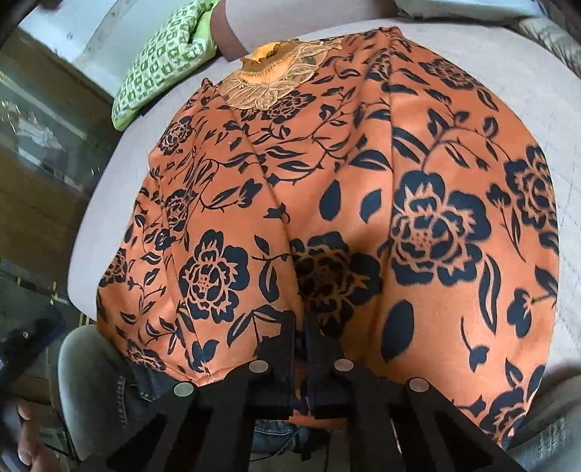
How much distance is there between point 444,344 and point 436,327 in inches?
0.42

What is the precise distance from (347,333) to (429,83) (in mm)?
226

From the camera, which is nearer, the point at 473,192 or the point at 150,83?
the point at 473,192

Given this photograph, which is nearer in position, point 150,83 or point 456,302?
point 456,302

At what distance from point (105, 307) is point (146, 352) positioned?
0.311 ft

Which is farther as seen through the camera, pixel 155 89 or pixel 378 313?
pixel 155 89

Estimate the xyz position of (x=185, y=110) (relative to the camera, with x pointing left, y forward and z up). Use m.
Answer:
(0.184, 0.354, 0.225)

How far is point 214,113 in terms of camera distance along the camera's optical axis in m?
0.31

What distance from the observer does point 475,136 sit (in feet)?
0.43

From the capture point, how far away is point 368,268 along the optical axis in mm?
146

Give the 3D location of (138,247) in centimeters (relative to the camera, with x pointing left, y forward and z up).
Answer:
(20.4, 27.7, -1.2)

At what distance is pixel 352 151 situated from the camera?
166 mm

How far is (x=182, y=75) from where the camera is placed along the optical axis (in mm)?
563

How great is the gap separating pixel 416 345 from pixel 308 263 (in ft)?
0.27

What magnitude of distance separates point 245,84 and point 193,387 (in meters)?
0.44

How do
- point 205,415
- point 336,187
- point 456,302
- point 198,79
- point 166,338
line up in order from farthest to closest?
point 198,79
point 166,338
point 336,187
point 456,302
point 205,415

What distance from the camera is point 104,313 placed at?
0.775ft

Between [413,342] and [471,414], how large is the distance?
0.06 m

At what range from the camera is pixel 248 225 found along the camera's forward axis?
0.568 feet

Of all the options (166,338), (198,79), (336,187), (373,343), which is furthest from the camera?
(198,79)

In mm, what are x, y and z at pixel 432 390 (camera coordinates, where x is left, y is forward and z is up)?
(-47, 57, -49)

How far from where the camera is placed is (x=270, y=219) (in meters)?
0.17

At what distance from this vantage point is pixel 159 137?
0.47 metres
